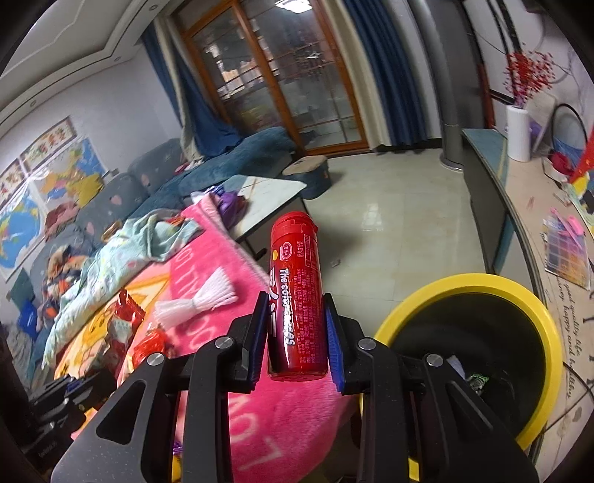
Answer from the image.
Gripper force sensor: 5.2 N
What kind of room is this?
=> A cluttered living room
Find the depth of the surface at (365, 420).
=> 4.8 cm
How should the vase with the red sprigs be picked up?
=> Gently by its body, keeping it upright
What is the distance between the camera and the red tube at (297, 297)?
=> 10.4 cm
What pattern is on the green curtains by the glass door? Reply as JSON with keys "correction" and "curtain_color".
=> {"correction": "The curtains by the glass door are not green", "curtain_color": "blue and cream"}
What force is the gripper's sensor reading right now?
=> 5.2 N
